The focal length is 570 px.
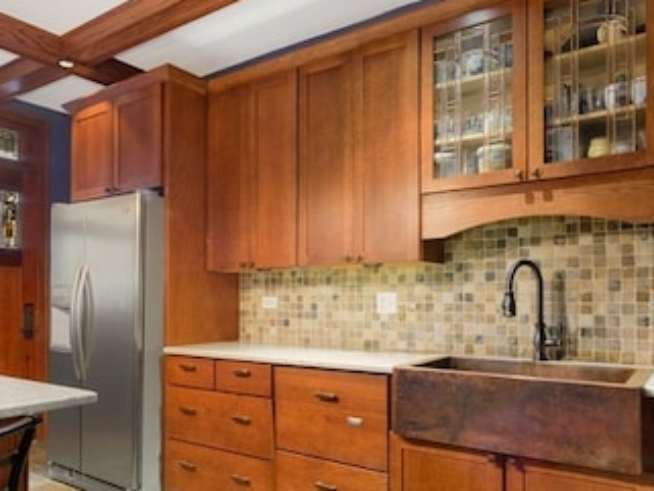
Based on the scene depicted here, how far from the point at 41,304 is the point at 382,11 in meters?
3.43

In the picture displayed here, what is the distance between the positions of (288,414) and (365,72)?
171cm

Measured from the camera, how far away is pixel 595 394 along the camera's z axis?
1876 millimetres

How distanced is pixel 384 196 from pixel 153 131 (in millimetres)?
1459

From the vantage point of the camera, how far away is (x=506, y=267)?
2.79 metres

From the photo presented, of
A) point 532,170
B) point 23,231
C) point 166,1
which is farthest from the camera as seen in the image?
point 23,231

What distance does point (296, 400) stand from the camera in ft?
8.54

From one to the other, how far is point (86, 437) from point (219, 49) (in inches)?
97.9

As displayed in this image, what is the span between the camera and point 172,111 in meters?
3.36

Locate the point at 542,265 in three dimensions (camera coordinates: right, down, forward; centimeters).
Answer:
(98, 11, 270)

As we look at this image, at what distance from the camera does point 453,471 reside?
84.2 inches

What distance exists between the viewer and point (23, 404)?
4.28ft

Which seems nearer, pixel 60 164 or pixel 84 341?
pixel 84 341

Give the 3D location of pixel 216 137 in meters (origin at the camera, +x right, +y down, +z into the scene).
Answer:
(-0.68, -0.64, 3.50)

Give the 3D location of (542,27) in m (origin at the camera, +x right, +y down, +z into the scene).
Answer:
(0.86, -0.86, 2.49)

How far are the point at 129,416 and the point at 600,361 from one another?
2387mm

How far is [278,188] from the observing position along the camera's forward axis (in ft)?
10.5

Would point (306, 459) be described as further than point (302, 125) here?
No

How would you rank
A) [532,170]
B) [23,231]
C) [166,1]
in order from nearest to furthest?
[532,170]
[166,1]
[23,231]

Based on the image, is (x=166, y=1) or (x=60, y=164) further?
(x=60, y=164)

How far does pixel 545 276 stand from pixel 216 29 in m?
2.22

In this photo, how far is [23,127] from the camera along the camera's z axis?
4606mm

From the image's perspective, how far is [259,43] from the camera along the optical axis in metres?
3.53
